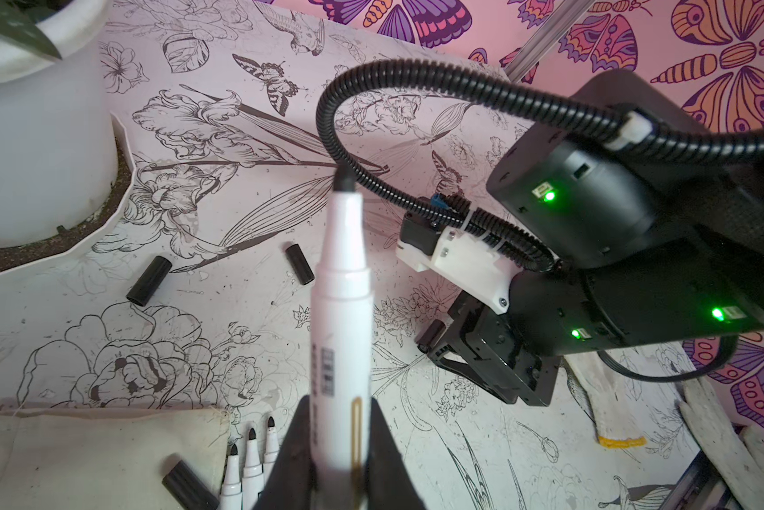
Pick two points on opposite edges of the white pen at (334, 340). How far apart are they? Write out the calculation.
Physical size ≈ 1.2 cm
Edge pixels: (311, 340), (371, 342)
Size in the image = √((371 − 311)² + (342 − 340)²) = 60 px
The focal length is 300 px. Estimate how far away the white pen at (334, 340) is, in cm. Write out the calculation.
Distance = focal length × physical size ÷ size in the image = 300 × 1.2 ÷ 60 = 6.0 cm
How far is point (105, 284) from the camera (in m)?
0.214
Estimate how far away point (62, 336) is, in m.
0.193
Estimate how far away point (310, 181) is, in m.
0.329
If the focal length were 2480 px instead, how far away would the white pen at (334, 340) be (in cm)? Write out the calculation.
Distance = focal length × physical size ÷ size in the image = 2480 × 1.2 ÷ 60 = 49.6 cm
